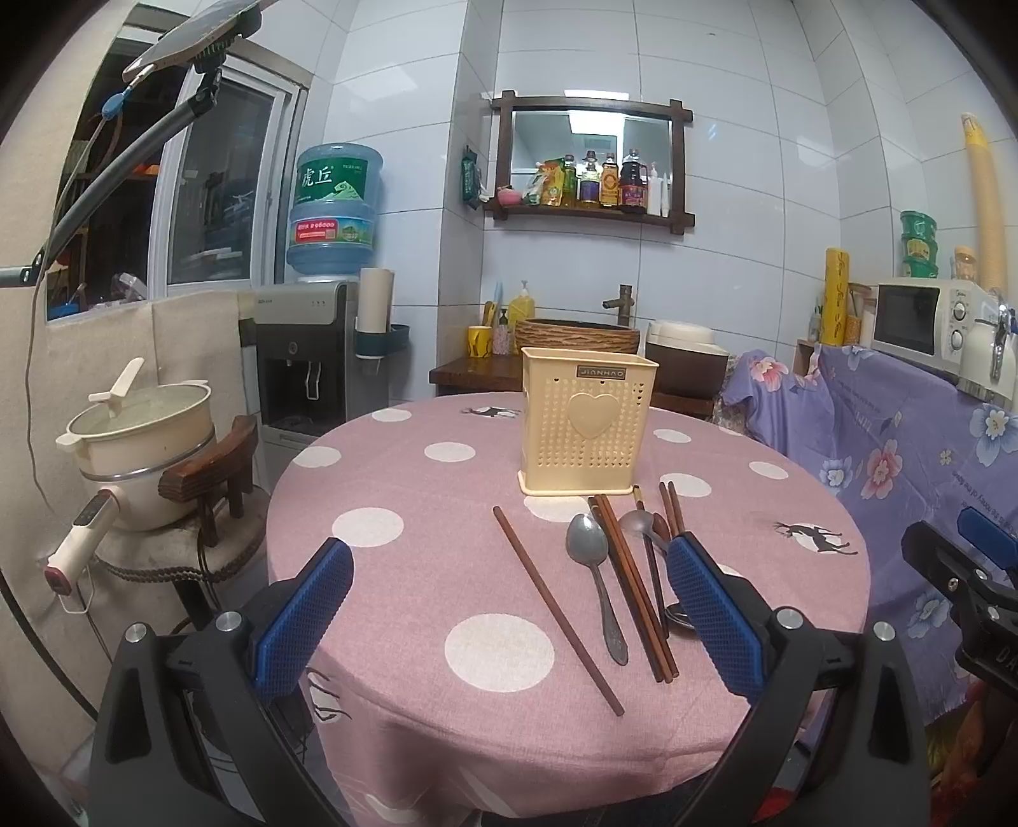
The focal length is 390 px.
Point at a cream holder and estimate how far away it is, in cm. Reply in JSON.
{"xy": [587, 427], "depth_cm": 40.6}
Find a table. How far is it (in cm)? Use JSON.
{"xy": [395, 592], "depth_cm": 26.7}
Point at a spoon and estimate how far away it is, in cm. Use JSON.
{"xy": [595, 576], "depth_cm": 29.6}
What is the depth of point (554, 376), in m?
0.384
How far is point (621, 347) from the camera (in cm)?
103.0
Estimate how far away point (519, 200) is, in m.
1.225
